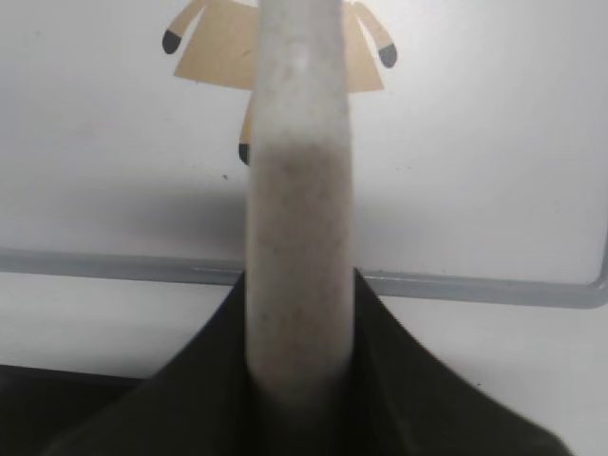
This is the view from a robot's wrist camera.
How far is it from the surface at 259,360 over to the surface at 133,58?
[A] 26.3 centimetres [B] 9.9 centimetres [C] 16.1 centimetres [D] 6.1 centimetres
B
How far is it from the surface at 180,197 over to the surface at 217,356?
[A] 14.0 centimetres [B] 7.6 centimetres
B
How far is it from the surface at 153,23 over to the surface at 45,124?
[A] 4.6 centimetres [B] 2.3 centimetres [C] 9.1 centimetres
A
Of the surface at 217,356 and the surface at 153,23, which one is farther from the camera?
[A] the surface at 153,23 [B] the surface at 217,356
A
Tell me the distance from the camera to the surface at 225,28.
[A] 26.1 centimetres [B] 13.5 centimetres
B
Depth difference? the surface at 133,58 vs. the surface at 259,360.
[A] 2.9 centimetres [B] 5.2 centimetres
B
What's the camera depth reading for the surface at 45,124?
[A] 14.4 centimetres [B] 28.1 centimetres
A
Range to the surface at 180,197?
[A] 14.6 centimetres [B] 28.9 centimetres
A
